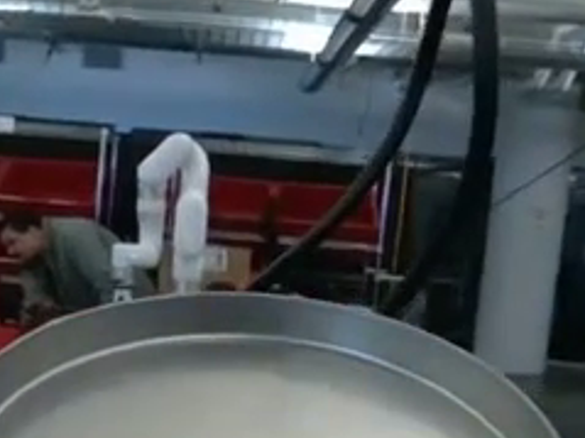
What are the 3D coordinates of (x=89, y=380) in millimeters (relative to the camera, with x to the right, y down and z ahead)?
(-28, 22, 104)

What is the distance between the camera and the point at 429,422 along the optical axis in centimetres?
10.5

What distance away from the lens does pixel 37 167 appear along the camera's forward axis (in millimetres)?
4445

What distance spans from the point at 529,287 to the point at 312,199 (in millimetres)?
1885

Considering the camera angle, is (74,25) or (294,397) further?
(74,25)

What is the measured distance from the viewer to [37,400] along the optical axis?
0.10 meters

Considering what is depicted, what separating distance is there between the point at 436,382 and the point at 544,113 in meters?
6.06

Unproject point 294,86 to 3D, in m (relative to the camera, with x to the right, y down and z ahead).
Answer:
(-0.008, -0.863, 5.415)

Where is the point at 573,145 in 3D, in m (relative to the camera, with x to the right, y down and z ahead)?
(1.915, -0.488, 5.894)

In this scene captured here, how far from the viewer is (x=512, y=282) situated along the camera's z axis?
5.75 m

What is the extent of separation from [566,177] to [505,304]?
0.97 m

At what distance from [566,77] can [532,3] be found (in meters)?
1.29

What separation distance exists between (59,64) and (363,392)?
5329 millimetres

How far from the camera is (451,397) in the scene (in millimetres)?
109

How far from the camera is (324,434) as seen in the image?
0.10m

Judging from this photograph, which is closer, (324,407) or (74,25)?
(324,407)

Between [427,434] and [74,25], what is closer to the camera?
[427,434]

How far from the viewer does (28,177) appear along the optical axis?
173.65 inches

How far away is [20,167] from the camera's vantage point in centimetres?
441.6

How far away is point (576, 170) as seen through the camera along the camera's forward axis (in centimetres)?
593.3
